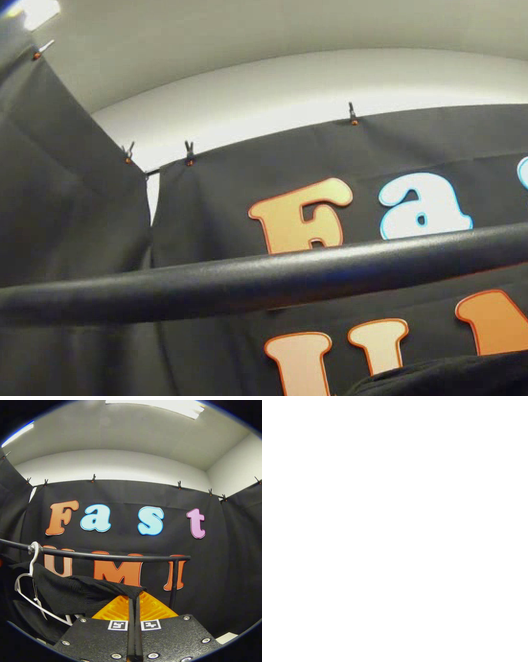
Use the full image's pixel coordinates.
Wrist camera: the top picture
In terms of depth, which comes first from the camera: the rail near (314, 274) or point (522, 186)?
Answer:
Of the rail near (314, 274) and point (522, 186), the one in front from the camera's view is the rail near (314, 274).
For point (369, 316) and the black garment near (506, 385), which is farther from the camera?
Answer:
Of point (369, 316) and the black garment near (506, 385), the one farther from the camera is point (369, 316).
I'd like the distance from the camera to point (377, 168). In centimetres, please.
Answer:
In this image, the depth of point (377, 168) is roughly 81.5 centimetres.
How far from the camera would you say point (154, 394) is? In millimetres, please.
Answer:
In this image, the depth of point (154, 394) is roughly 522 millimetres.
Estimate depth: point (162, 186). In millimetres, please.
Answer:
From the lens, point (162, 186) is about 1053 millimetres away.
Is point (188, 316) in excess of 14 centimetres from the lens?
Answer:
no
